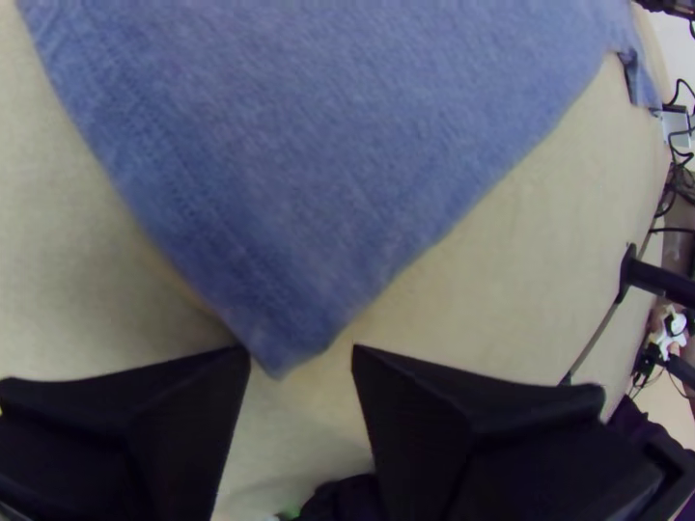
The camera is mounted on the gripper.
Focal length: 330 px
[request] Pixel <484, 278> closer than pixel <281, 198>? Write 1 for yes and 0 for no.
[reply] 0
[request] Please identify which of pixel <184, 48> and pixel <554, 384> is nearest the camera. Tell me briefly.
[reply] I'd say pixel <184, 48>.
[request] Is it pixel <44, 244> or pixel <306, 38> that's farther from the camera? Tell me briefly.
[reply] Pixel <306, 38> is more distant.
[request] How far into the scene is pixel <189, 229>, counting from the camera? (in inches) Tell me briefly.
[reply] 3.7 inches, roughly.
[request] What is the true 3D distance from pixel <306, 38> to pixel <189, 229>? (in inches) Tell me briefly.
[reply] Roughly 3.0 inches.
